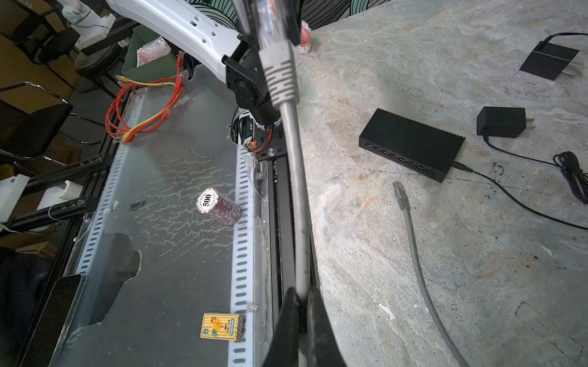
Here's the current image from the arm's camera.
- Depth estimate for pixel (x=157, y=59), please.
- Approximately 0.60 m
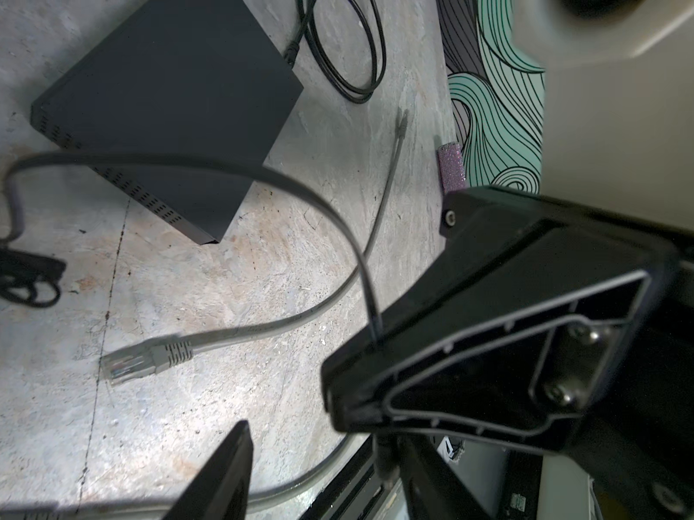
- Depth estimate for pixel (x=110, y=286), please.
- Approximately 0.15 m
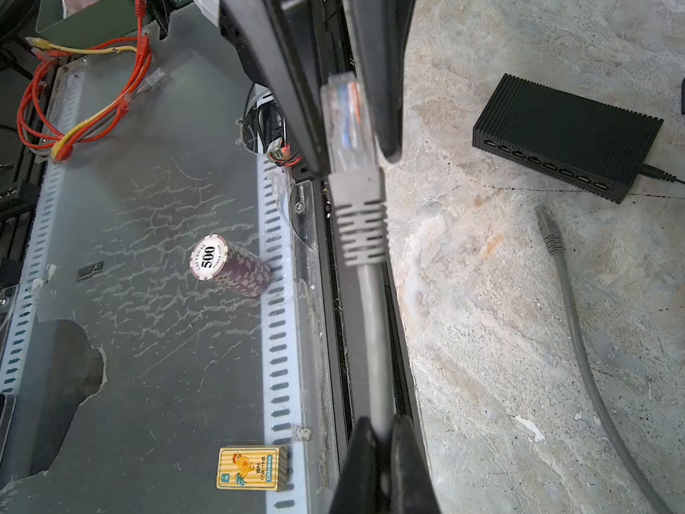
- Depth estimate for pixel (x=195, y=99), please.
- Approximately 0.51 m
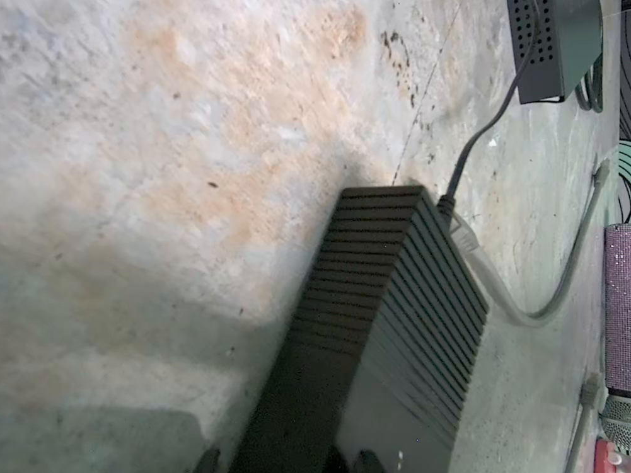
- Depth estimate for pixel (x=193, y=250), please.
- Approximately 0.09 m
